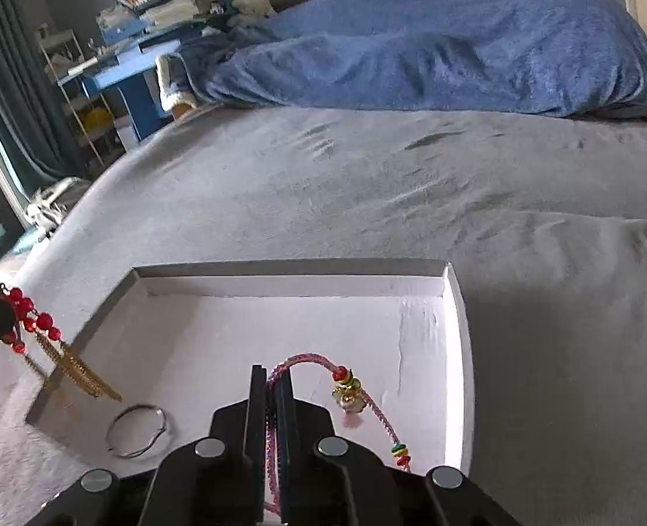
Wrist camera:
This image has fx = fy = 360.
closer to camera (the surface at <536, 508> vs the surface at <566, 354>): the surface at <536, 508>
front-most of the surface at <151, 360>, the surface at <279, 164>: the surface at <151, 360>
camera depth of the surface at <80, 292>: 36.9 cm
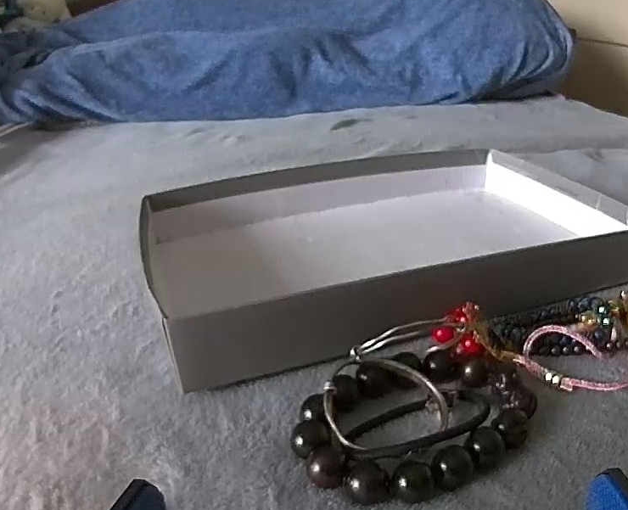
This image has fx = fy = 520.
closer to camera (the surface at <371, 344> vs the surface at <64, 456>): the surface at <64, 456>
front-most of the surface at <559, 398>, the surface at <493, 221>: the surface at <559, 398>
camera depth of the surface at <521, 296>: 25.0 cm
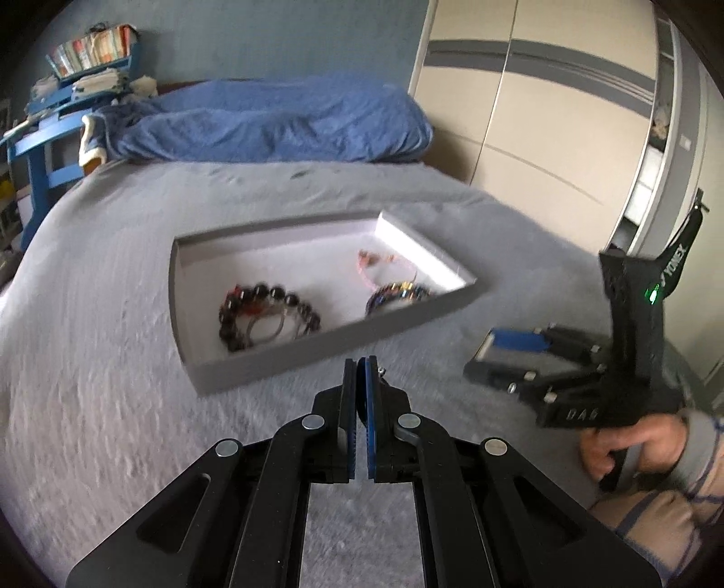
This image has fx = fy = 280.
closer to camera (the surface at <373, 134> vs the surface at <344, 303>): the surface at <344, 303>
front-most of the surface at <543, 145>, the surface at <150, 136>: the surface at <150, 136>
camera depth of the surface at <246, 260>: 30.4 cm
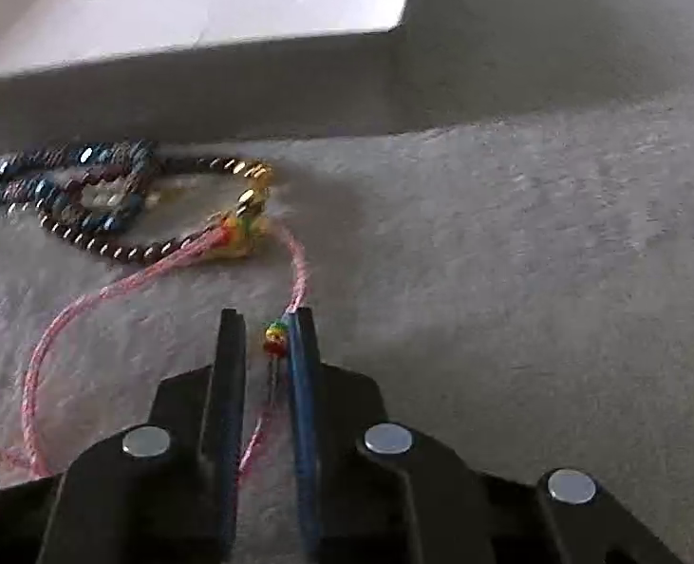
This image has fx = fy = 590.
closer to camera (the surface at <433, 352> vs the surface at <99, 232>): the surface at <433, 352>
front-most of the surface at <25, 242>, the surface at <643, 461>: the surface at <643, 461>
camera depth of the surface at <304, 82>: 16.0 cm
